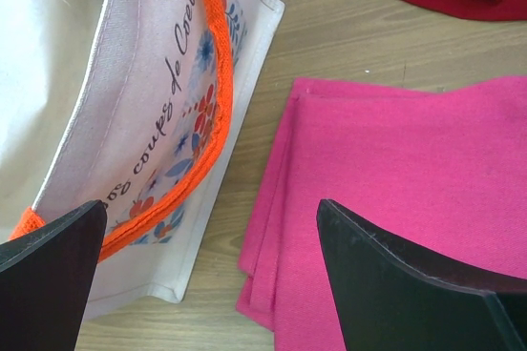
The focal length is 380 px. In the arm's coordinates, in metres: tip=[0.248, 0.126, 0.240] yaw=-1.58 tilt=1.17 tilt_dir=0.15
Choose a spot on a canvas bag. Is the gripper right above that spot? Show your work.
Canvas bag: pixel (127, 89)
Where the gripper would land: (295, 238)
Gap right in the picture ≈ -0.049 m
Gap up in the picture ≈ 0.067 m
Picture right, in the arm's axes = (cos(yaw), sin(yaw)) = (cos(-1.58), sin(-1.58)) = (-0.009, -1.000)
Picture up, in the arm's axes = (-sin(yaw), cos(yaw)) = (1.000, -0.009)
Move = gap right × picture right + gap up × picture up = -0.049 × (-0.009, -1.000) + 0.067 × (1.000, -0.009) = (0.067, 0.048) m
Target = tip + move = (0.248, 0.126) + (0.067, 0.048) = (0.315, 0.174) m
Length of the move = √(0.067² + 0.048²) = 0.082 m
Lined up (within 0.02 m)? 0.082 ≥ 0.02, so no
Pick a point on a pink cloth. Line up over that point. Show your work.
Pink cloth: pixel (428, 165)
Where the gripper would land: (295, 238)
Gap right in the picture ≈ 0.111 m
Gap up in the picture ≈ 0.056 m
Picture right, in the arm's axes = (cos(yaw), sin(yaw)) = (cos(-1.58), sin(-1.58)) = (-0.009, -1.000)
Picture up, in the arm's axes = (-sin(yaw), cos(yaw)) = (1.000, -0.009)
Move = gap right × picture right + gap up × picture up = 0.111 × (-0.009, -1.000) + 0.056 × (1.000, -0.009) = (0.055, -0.112) m
Target = tip + move = (0.248, 0.126) + (0.055, -0.112) = (0.303, 0.014) m
Length of the move = √(0.055² + (-0.112)²) = 0.125 m
Lined up already (within 0.02 m)? 0.125 ≥ 0.02, so no
